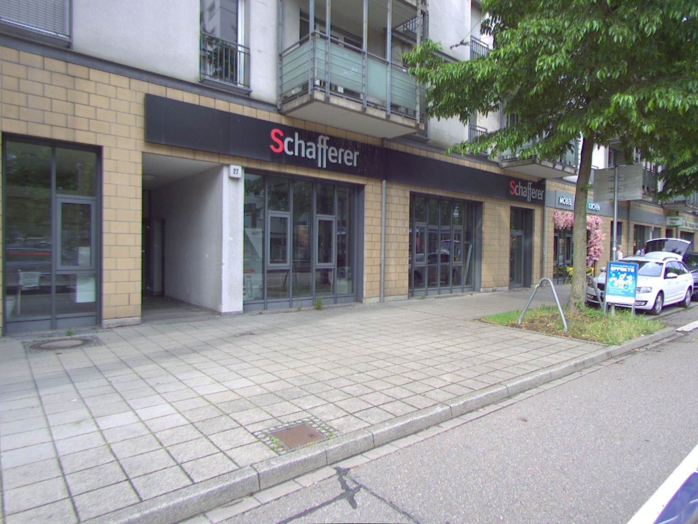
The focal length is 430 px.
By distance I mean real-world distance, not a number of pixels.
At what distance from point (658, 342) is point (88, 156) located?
11061 mm

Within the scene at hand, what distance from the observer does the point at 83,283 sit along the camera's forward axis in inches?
306

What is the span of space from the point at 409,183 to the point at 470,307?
3.70 meters

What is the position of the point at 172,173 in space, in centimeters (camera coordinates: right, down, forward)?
(-407, -197, 1007)

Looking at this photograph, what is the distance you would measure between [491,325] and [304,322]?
359cm

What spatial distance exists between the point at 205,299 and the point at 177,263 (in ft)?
6.43

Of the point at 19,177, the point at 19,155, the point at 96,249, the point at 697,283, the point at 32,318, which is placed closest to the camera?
the point at 32,318

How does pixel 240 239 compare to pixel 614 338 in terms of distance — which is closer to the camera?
pixel 614 338

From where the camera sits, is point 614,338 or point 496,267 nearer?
point 614,338

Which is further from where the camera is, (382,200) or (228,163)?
(382,200)

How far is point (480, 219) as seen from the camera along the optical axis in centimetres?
1461

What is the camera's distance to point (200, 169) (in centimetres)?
946

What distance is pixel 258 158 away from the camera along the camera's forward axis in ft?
29.7

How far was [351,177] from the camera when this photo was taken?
10.7 metres

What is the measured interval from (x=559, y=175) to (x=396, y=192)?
27.5ft

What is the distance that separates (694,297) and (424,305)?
37.5 feet

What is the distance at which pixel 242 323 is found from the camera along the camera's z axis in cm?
810

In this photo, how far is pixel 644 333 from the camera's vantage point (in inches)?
310

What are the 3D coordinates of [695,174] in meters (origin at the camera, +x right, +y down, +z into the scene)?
(16.57, -4.05, 20.24)

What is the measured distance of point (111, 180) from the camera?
7412 millimetres

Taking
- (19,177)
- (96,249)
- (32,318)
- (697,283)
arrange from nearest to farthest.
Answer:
1. (32,318)
2. (96,249)
3. (19,177)
4. (697,283)

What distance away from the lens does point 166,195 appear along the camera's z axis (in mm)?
11636

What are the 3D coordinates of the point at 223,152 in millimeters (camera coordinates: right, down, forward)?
(-2448, -2060, 8518)
